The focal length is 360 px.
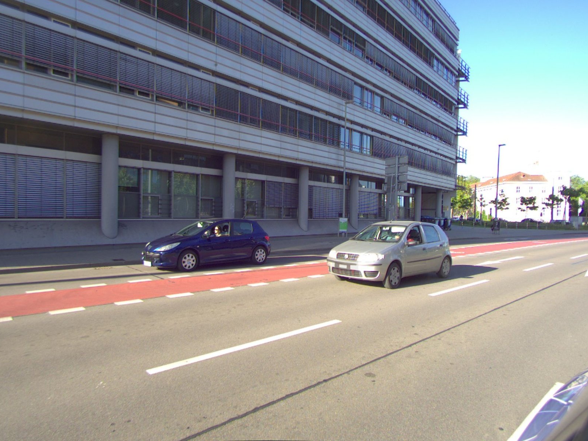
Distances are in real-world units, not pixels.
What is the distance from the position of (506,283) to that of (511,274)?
1809mm

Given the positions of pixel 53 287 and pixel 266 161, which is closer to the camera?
pixel 53 287

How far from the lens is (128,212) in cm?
1504

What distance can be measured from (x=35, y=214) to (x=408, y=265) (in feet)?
41.5

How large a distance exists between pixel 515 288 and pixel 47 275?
1099 cm

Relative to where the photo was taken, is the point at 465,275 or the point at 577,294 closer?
the point at 577,294

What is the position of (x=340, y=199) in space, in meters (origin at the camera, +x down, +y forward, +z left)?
(-1.48, 26.78, -3.37)

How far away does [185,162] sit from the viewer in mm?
17105

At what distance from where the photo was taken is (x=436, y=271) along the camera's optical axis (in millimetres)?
10629

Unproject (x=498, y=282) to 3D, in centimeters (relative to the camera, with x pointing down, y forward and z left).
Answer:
(140, 899, -482)

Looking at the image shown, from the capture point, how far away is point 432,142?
1437 inches

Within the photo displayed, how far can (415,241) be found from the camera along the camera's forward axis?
863 centimetres

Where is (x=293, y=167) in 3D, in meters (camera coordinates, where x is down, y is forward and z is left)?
(-3.20, 22.98, 0.03)

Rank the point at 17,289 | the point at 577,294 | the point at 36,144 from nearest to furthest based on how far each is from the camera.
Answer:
the point at 17,289 → the point at 577,294 → the point at 36,144

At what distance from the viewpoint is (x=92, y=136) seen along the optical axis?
45.4 feet

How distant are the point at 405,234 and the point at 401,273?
923mm

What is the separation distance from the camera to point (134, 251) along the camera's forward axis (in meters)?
12.9

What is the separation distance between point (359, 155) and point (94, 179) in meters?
17.9

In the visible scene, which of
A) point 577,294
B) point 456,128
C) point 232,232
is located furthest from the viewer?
point 456,128

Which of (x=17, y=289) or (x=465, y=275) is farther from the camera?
(x=465, y=275)

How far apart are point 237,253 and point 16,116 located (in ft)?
27.5

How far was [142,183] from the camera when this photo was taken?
51.5 feet

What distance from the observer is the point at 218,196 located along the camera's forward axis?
1865 cm
